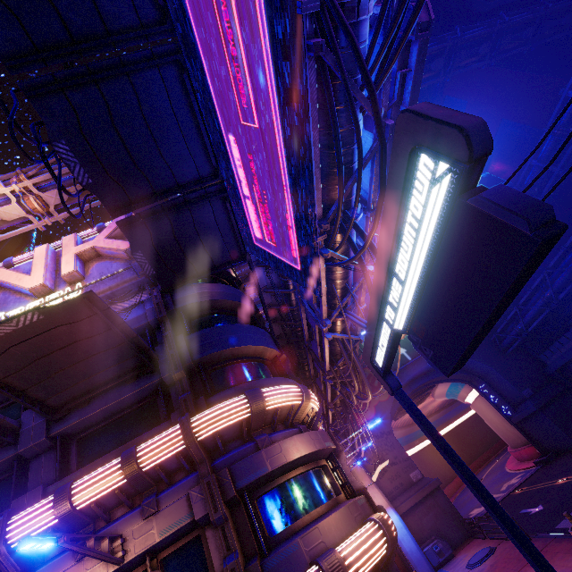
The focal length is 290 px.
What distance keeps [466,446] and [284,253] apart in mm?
70615

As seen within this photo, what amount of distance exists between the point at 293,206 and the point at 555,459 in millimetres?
35718

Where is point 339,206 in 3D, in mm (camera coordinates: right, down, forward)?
(1358, -2043, 7305)

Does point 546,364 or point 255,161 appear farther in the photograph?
point 546,364

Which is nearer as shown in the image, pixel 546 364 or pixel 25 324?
pixel 25 324

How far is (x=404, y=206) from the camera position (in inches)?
130

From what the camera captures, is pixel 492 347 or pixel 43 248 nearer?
pixel 43 248

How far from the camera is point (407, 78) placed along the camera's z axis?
662cm

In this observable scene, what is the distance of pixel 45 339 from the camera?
28.0ft

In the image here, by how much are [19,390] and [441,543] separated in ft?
91.0

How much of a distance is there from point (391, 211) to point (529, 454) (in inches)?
1685

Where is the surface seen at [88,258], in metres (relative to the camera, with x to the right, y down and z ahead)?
(-9.87, -1.36, 14.32)

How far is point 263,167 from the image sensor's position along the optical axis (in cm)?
822

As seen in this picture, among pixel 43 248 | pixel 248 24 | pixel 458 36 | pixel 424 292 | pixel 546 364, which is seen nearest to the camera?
pixel 424 292

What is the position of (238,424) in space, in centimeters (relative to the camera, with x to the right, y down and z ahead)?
(-155, 450, 926)

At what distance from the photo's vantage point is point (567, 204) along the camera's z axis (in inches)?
1239

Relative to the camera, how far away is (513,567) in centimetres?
1372

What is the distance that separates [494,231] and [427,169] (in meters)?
0.88

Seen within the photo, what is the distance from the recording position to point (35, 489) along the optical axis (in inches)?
347

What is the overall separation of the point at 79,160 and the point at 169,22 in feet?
15.0

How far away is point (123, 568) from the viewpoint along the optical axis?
24.8 feet

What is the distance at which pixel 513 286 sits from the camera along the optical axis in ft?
8.25

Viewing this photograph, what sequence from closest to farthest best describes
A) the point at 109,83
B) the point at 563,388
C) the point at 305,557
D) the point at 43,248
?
the point at 305,557, the point at 109,83, the point at 43,248, the point at 563,388
